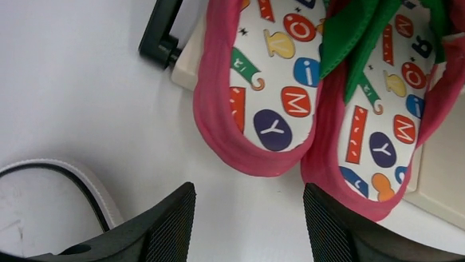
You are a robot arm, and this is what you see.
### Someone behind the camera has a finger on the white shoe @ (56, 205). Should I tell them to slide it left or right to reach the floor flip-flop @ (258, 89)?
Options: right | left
right

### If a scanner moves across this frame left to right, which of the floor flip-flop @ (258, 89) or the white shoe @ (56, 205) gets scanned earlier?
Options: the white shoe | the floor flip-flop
the white shoe

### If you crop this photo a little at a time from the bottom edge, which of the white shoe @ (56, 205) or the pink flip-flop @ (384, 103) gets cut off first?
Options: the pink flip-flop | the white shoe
the white shoe

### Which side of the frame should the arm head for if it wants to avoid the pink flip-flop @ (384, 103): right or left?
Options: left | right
left

